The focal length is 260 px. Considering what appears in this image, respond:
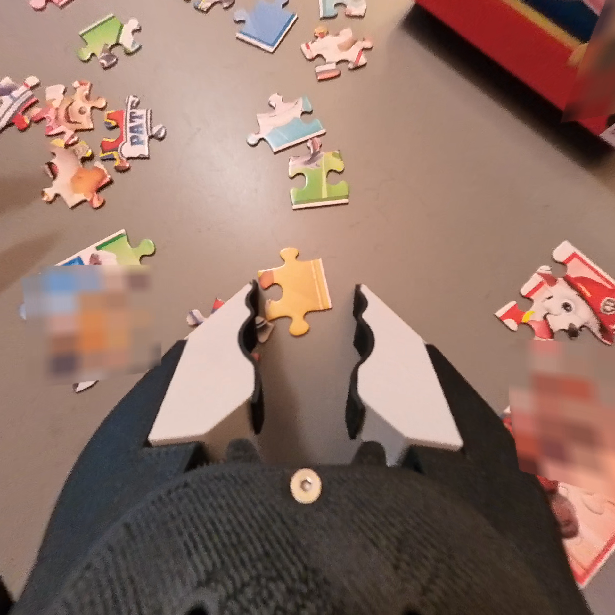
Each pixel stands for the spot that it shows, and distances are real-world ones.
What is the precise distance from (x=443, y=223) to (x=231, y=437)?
0.167m

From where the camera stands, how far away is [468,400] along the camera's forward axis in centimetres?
7.1

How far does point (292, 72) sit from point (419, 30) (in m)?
0.099

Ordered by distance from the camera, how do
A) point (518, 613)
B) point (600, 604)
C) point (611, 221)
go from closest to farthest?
point (518, 613), point (600, 604), point (611, 221)

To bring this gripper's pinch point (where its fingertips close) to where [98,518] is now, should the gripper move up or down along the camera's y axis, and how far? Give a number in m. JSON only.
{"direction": "down", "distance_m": 0.054}

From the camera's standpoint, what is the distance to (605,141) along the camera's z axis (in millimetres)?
154

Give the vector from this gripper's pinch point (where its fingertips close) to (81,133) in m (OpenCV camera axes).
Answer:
(-0.157, -0.106, 0.026)

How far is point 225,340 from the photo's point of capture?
0.091 meters

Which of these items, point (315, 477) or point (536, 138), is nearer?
point (315, 477)

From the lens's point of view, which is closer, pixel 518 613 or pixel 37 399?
pixel 518 613

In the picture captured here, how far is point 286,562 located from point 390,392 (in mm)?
45

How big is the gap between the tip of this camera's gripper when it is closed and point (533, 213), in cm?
15.0

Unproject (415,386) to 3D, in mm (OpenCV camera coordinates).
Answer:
(31, 23, 75)

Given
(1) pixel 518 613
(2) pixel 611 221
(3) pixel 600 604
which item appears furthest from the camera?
(2) pixel 611 221

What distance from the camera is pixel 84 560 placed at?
4.3 centimetres

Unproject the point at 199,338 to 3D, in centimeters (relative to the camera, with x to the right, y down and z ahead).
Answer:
(-3.9, 1.1, 9.2)

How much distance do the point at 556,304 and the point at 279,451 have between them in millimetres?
181

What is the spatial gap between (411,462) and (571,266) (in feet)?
0.573

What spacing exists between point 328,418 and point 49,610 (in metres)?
0.117

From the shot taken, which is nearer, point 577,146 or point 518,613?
point 518,613

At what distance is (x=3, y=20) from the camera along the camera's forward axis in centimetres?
19.7

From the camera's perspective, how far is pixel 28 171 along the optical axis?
0.570ft

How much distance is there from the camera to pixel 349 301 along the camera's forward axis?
15.5 centimetres

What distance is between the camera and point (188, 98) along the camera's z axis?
18.3 centimetres

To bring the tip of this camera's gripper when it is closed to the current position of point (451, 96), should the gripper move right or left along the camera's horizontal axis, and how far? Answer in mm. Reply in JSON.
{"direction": "right", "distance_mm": 100}

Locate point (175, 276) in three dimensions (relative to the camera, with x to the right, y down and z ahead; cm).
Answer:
(-8.2, -1.9, 15.9)

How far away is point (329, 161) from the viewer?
0.561 feet
